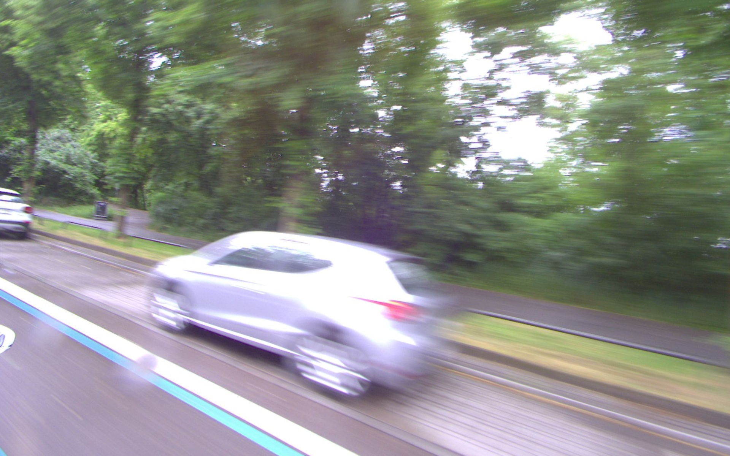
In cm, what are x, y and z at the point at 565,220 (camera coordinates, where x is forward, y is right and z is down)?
(1283, 680, -59)

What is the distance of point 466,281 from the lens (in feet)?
37.1

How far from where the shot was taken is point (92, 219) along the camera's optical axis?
23469 millimetres

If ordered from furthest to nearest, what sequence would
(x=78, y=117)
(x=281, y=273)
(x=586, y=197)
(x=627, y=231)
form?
(x=78, y=117), (x=586, y=197), (x=627, y=231), (x=281, y=273)

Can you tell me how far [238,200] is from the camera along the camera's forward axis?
1947 cm

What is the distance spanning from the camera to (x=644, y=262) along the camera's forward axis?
9.84 meters

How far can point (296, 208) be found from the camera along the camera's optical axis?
8678mm

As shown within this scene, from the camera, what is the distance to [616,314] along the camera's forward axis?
906 cm

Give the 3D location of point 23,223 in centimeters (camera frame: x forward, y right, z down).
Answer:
(1162, -1062, -44)

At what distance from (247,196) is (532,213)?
1441 cm

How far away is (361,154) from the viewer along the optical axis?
13.7 metres

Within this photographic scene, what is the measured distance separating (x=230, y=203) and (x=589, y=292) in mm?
16326

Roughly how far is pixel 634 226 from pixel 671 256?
1.34 metres

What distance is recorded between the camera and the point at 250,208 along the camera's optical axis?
18.6m

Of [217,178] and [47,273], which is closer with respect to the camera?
[47,273]

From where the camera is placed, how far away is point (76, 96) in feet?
63.5

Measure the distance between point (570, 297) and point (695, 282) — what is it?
339 cm

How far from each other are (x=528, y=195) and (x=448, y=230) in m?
2.97

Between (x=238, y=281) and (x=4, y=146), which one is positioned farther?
(x=4, y=146)

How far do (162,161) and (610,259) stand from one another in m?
22.3

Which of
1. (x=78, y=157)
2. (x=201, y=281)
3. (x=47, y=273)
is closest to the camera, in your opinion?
(x=201, y=281)

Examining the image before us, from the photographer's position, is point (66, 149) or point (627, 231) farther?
point (66, 149)

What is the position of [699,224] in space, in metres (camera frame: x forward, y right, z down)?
(11.10, 9.83, -0.39)
